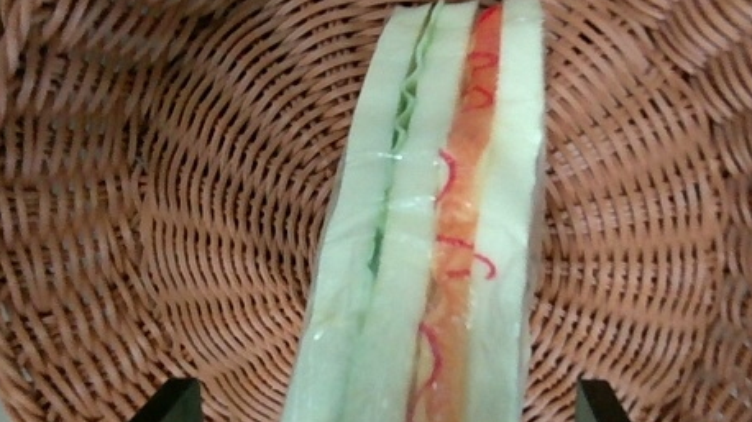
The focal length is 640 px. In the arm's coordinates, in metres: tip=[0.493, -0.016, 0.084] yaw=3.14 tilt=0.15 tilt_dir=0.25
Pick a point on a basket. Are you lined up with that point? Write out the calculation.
Basket: at (183, 27)
Spot straight below the gripper: (394, 391)
Gap right in the image: about -0.087 m
Gap up in the image: about 0.096 m
Image right, in the arm's axes = (cos(yaw), sin(yaw)) = (cos(3.14), sin(3.14)) = (-1.000, 0.002)
Image up, in the arm's axes = (-sin(yaw), cos(yaw)) = (-0.002, -1.000)
Move = gap right * image right + gap up * image up = -0.087 * (-1.000, 0.002) + 0.096 * (-0.002, -1.000) = (0.087, -0.096) m
Goal = tip + move = (0.493, -0.016) + (0.087, -0.096) = (0.580, -0.112) m
Distance to move = sqrt(0.087^2 + (-0.096)^2) = 0.130 m
Lined up (within 0.02 m)? 0.130 >= 0.02, so no
